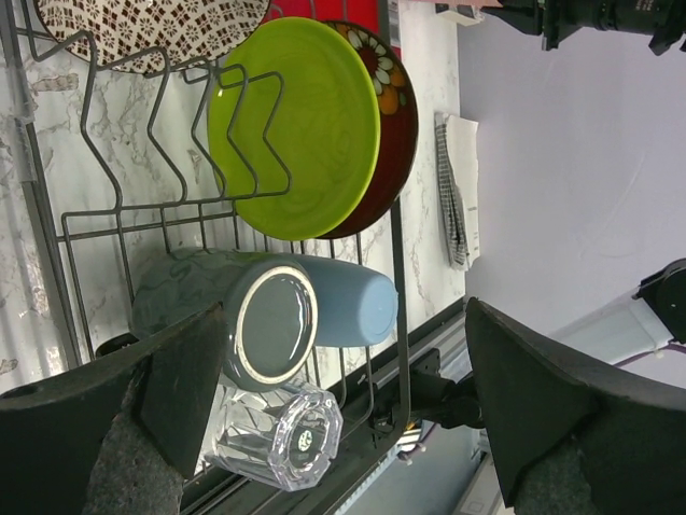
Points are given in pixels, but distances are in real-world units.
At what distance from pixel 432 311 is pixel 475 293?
215 mm

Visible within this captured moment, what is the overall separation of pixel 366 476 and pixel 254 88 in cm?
47.7

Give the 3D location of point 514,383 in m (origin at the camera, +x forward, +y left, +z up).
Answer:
(0.103, -0.042, -0.031)

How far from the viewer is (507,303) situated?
2.679 feet

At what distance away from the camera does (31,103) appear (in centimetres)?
24.3

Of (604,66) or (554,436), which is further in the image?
(604,66)

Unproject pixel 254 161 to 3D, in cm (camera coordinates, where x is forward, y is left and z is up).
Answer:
(31.5, 6.5, 7.2)

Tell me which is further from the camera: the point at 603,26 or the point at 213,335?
the point at 603,26

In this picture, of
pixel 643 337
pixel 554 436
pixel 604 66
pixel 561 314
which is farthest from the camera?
pixel 561 314

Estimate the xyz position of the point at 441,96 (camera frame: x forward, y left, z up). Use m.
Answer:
(0.670, -0.157, 0.257)

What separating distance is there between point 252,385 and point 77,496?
17.5 cm

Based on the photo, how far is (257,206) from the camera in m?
0.322

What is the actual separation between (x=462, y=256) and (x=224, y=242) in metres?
0.445

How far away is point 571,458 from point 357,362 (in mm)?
451

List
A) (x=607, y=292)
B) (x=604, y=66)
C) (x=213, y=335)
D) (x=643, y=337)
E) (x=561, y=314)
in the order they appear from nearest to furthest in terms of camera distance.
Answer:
1. (x=213, y=335)
2. (x=643, y=337)
3. (x=604, y=66)
4. (x=607, y=292)
5. (x=561, y=314)

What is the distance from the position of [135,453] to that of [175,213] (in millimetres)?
256

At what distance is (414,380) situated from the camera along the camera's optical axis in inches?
23.43

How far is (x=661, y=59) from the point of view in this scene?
1.995 feet

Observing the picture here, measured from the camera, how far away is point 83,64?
26.4 centimetres

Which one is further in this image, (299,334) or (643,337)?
(643,337)

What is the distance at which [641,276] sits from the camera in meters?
0.672

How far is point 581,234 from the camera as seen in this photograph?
0.715 metres

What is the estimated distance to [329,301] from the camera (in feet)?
0.986
